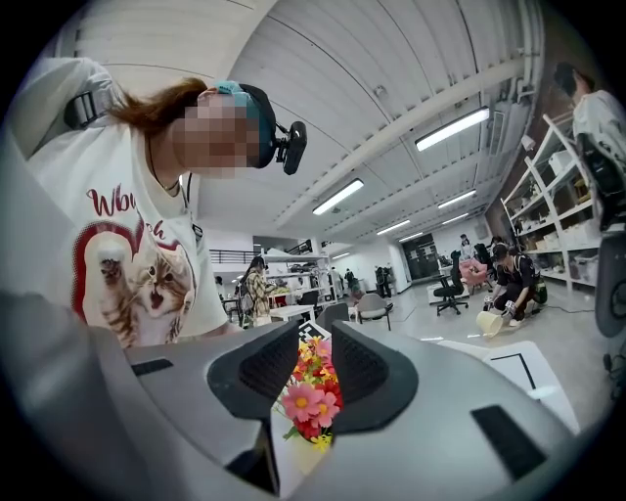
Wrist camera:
| camera depth of the point at column 362, row 273 (feet) | 17 |
| camera depth of the point at column 438, row 187 (feet) | 11 |
| camera depth of the point at column 438, row 307 (feet) | 8 |
